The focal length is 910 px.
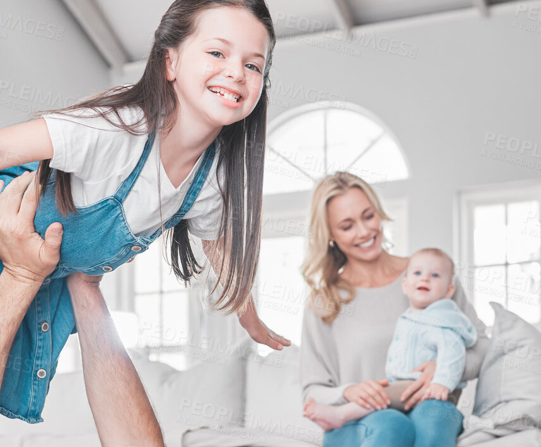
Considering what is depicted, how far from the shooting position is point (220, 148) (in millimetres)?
1370

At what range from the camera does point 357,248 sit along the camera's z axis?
271 cm

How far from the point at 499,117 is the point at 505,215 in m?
0.58

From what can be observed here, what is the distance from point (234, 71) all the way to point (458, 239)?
4.42m

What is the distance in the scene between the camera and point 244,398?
130 inches

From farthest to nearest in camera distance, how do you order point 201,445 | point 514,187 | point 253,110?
point 514,187 → point 201,445 → point 253,110

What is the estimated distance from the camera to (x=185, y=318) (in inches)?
237

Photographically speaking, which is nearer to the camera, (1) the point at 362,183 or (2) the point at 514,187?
(1) the point at 362,183

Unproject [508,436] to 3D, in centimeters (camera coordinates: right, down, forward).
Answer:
(60, 54, 232)

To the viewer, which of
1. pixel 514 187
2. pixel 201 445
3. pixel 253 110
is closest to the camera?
pixel 253 110

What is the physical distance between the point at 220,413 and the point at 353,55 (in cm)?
330

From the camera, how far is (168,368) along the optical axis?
135 inches

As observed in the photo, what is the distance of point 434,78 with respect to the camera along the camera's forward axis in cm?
572

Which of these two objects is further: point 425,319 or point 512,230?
point 512,230

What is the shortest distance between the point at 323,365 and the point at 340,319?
16 centimetres

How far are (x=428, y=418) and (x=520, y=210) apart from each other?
345 centimetres

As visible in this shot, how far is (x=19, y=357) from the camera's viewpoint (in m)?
1.39

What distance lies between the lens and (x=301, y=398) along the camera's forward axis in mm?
3058

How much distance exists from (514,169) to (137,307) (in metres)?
2.61

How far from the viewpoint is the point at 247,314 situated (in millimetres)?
1478

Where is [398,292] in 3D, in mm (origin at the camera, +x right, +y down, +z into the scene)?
(372, 203, 2685)

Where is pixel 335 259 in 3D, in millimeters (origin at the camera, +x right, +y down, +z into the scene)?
(192, 109, 2739)

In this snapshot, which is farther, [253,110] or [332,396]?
[332,396]
